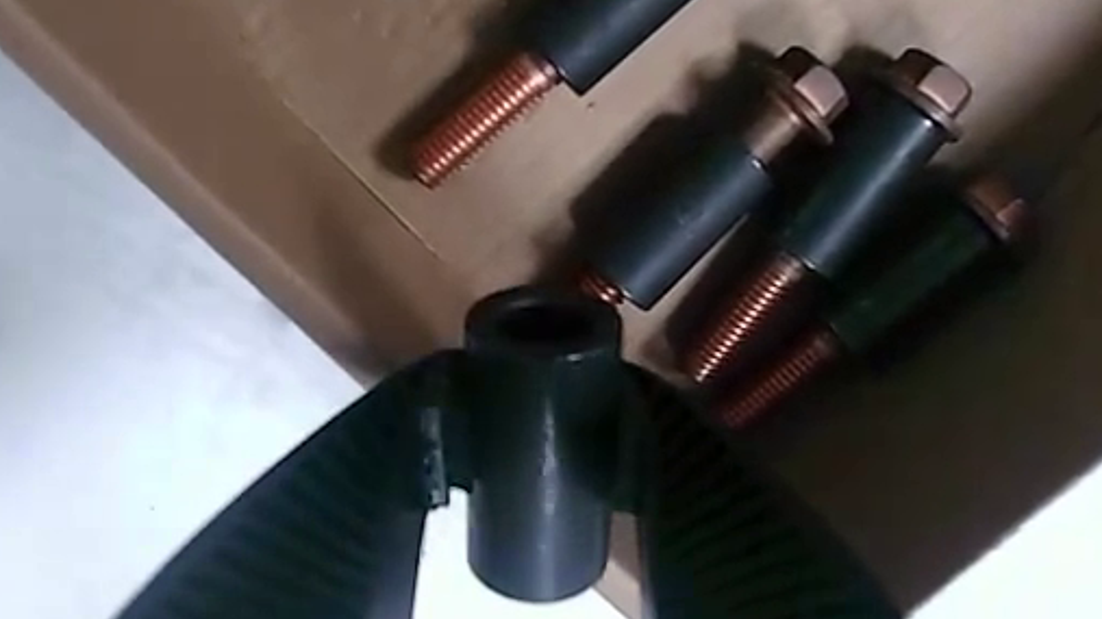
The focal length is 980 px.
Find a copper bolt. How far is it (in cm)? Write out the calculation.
Position in the image: (527, 77)
Endpoints: (416, 177), (543, 62)
Size in the image = sqrt((543 - 416)^2 + (177 - 62)^2) = 171 px
Physical size ≈ 3.1 cm
Depth = focal length * physical size / size in the image = 980 * 3.1 / 171 = 17.8 cm
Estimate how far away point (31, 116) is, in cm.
17.5
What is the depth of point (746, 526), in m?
0.100
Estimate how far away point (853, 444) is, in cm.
18.1
